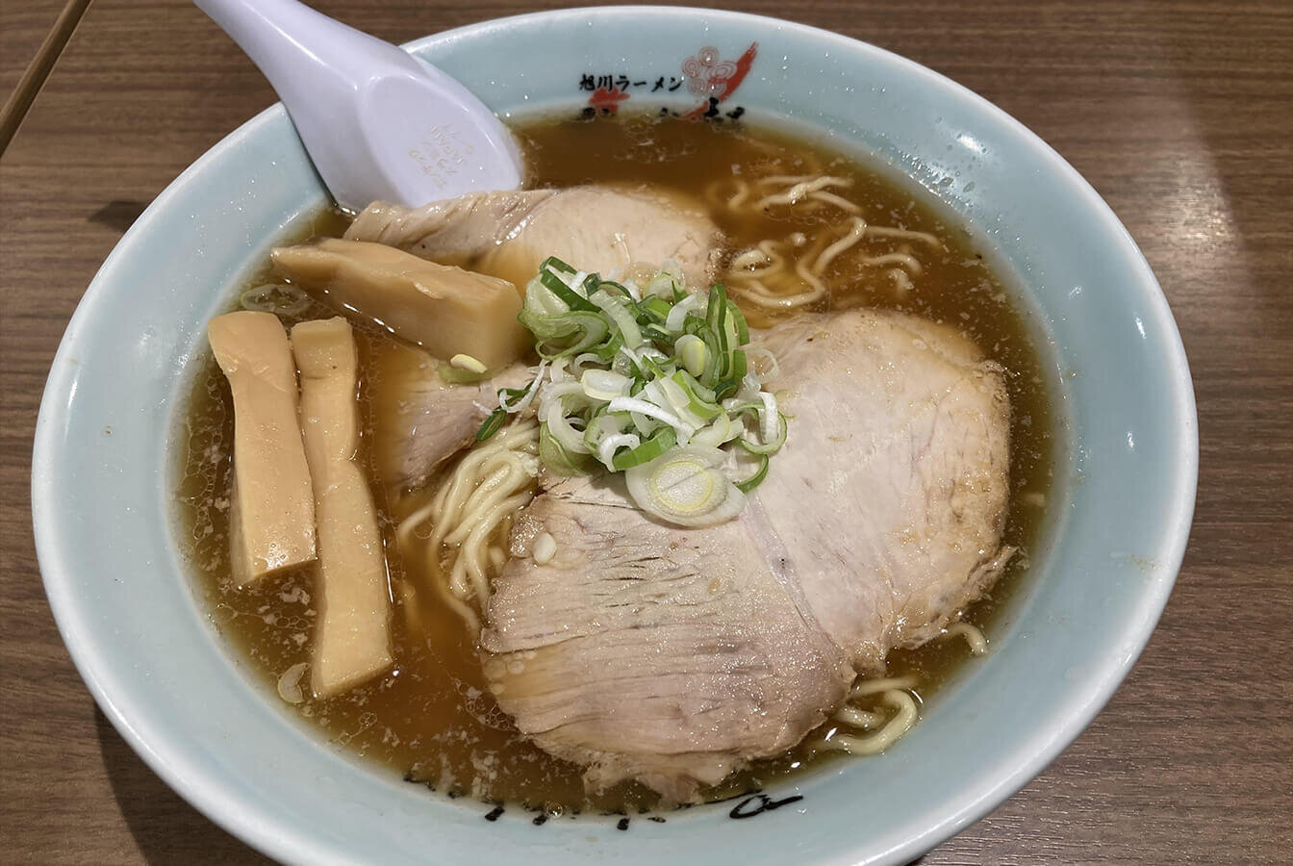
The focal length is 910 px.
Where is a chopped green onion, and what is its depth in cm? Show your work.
Position in the image: (648, 390)
Edges: (526, 301), (764, 474)
Apparent size = sqrt((764 - 526)^2 + (474 - 301)^2) = 294 px
True size: about 5.2 cm
Distance = focal length * true size / apparent size = 910 * 5.2 / 294 = 16.1 cm
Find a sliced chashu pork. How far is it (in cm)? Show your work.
Position in the image: (769, 572)
Edges: (536, 738), (1001, 390)
Apparent size = sqrt((1001 - 536)^2 + (738 - 390)^2) = 581 px
True size: about 9.9 cm
Distance = focal length * true size / apparent size = 910 * 9.9 / 581 = 15.5 cm
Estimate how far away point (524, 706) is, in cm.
15.2
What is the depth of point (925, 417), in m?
0.167
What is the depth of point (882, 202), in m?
0.212
